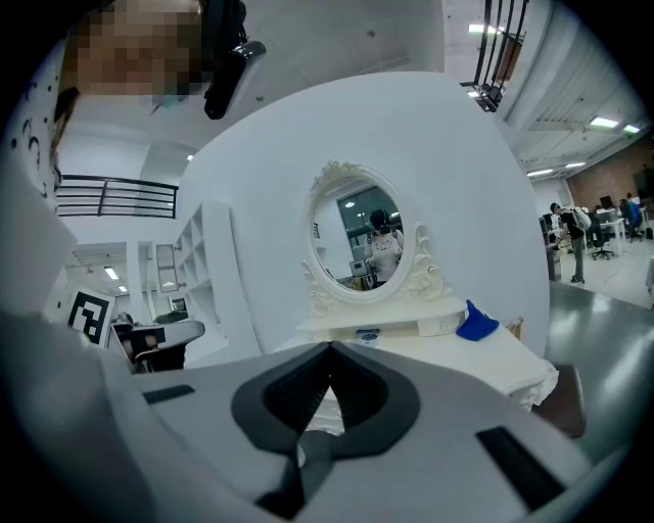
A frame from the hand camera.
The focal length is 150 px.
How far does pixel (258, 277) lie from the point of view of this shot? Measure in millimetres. 1057 millimetres.
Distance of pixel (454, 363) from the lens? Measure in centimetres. 30.5 centimetres.
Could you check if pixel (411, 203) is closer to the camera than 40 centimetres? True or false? False.
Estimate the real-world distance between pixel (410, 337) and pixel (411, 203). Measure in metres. 0.540 metres.
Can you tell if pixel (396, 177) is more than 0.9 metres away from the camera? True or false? False.
